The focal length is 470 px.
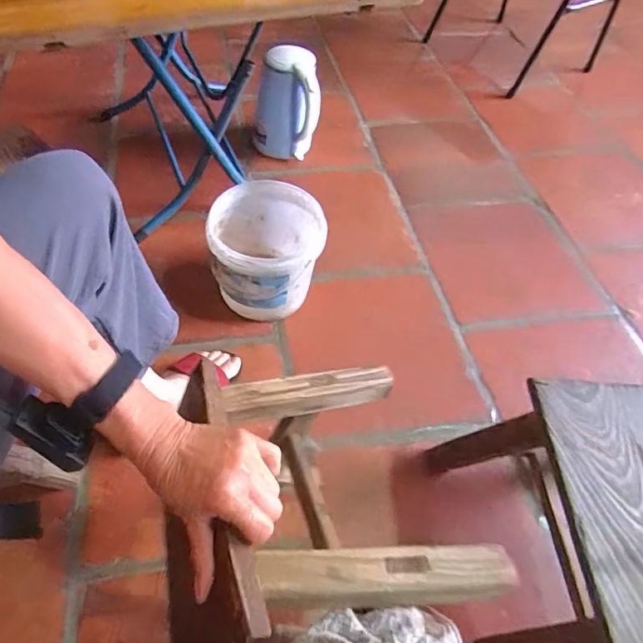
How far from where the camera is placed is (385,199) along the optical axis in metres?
1.113

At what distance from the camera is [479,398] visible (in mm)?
882

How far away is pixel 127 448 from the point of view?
1.231ft

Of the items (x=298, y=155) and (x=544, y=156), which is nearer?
(x=298, y=155)

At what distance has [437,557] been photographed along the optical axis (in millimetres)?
426

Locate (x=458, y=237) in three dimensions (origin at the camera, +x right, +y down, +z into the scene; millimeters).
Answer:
(313, -207, 1162)

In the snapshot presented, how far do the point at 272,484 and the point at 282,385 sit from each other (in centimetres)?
14.4

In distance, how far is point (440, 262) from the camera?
115.2cm

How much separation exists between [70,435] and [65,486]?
406 millimetres

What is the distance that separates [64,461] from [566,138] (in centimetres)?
181.1

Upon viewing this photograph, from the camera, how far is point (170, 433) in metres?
0.395

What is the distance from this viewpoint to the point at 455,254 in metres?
1.148

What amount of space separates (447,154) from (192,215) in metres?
0.731

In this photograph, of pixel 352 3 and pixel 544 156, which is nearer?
pixel 352 3

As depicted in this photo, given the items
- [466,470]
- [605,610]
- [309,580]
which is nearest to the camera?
[309,580]

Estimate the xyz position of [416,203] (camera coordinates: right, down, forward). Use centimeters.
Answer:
(23.1, -30.5, 122.0)

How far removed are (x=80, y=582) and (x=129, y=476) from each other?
147 mm

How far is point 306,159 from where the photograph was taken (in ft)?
3.996

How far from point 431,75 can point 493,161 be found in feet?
1.581

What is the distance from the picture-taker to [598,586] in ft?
1.664

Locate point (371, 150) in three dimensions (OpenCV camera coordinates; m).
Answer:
(0.126, -0.467, 1.266)

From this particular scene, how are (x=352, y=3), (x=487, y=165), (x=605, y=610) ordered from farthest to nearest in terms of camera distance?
(x=487, y=165) > (x=352, y=3) > (x=605, y=610)

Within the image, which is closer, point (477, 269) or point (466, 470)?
point (466, 470)
